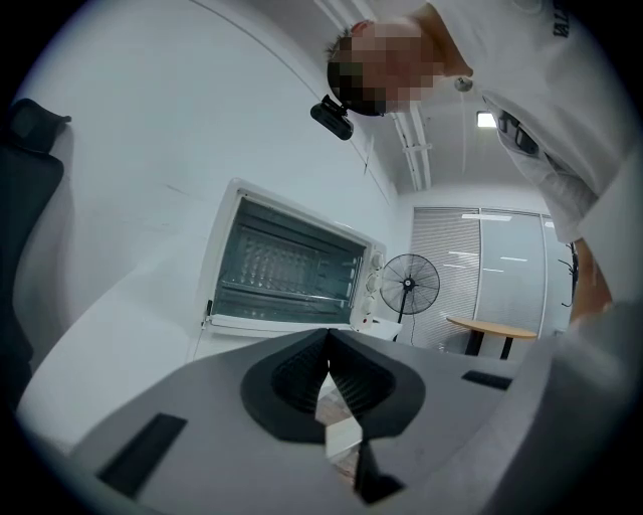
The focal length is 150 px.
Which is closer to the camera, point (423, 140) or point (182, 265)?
point (182, 265)

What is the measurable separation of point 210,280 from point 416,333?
2442mm

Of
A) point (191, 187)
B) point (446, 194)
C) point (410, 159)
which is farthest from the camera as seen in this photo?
point (446, 194)

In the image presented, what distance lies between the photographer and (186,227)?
0.452m

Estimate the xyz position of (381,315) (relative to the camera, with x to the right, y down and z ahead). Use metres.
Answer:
(0.805, 0.824, 1.949)

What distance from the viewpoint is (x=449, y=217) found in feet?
6.264

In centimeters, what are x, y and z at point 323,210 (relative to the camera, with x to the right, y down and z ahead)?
(0.0, -31.0, 101.6)

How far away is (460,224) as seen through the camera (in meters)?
1.789

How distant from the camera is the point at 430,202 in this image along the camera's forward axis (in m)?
2.125

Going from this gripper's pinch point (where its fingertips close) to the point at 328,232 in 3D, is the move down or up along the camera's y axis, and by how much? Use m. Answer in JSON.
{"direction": "up", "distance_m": 0.106}

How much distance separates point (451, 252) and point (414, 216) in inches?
32.38

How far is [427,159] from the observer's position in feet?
5.374

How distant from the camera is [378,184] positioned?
5.768ft

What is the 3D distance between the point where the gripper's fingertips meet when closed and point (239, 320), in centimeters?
20.9

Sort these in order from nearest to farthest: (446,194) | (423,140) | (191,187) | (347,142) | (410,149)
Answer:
(191,187) → (347,142) → (423,140) → (410,149) → (446,194)

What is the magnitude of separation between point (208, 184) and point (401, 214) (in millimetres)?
2607

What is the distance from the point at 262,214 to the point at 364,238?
0.810ft

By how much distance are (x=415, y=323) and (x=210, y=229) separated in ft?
8.051

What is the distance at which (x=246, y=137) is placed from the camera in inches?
22.25

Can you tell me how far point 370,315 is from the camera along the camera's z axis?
0.392 metres

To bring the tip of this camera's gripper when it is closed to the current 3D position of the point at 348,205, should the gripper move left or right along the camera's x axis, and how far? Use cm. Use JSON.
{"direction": "right", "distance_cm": 20.6}

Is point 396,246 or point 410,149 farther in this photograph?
point 396,246

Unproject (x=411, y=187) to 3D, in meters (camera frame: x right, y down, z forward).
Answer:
(1.585, -1.228, 2.372)

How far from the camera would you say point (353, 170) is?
1.276 meters

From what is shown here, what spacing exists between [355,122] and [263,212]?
1776 mm

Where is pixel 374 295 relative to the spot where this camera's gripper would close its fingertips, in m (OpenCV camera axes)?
(0.132, 0.054, 0.287)

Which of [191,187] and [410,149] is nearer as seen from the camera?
[191,187]
